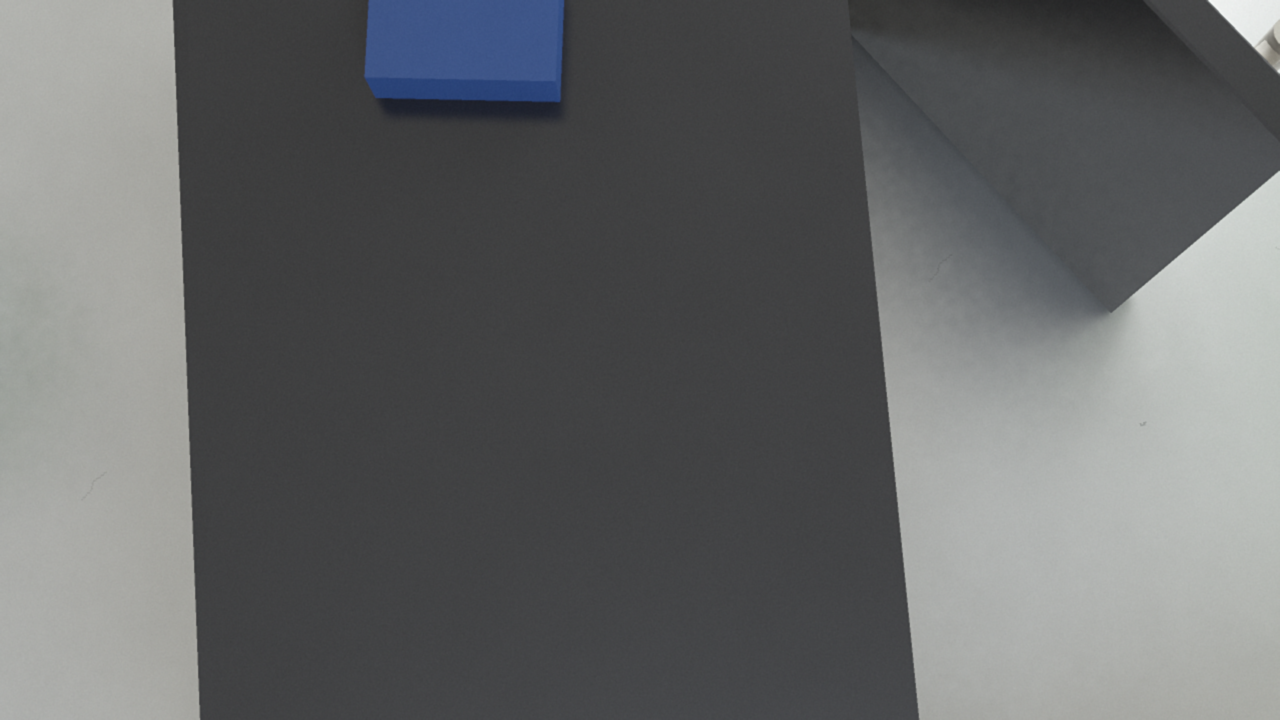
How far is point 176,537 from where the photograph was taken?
760mm

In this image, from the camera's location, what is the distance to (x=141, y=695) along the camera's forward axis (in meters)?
0.75

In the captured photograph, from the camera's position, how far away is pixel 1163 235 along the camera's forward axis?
656mm

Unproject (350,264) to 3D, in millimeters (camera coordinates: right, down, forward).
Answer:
(-81, -27, 533)

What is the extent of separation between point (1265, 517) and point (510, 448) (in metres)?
0.36

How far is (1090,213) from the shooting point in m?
0.70

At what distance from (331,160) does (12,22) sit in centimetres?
32.4

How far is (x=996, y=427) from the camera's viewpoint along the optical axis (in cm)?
75.9

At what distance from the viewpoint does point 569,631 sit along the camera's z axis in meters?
0.52

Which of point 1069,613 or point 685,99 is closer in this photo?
point 685,99

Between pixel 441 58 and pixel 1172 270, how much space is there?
368mm

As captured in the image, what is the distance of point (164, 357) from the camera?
2.532ft

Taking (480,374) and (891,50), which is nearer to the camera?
(480,374)

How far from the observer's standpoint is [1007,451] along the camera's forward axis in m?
0.76

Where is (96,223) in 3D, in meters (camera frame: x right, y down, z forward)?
(-0.224, -0.056, 0.782)

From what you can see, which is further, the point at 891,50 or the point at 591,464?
the point at 891,50

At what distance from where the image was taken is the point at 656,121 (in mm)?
538

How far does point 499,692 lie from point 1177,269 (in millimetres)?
383

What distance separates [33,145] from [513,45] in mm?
343

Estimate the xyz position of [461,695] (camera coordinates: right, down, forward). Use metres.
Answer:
(-0.048, 0.091, 0.513)

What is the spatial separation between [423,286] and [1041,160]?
0.28 m
